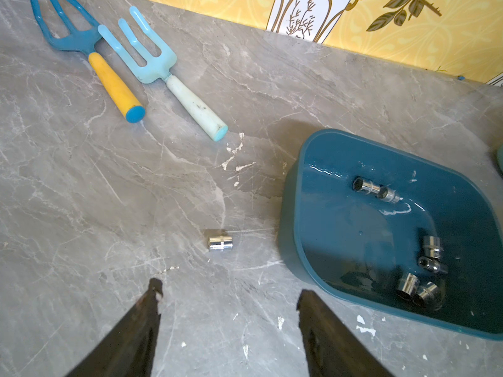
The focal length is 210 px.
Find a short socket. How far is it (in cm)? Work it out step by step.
Position in the image: (408, 280)
Edge pixels: (401, 297), (412, 274)
Apparent size = √((412 − 401)² + (297 − 274)²) = 25 px
True size ≈ 2.9 cm
Distance = focal length × true size ÷ apparent size = 210 × 2.9 ÷ 25 = 24.4 cm
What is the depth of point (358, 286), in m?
0.24
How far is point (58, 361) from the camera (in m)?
0.18
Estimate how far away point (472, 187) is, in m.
0.25
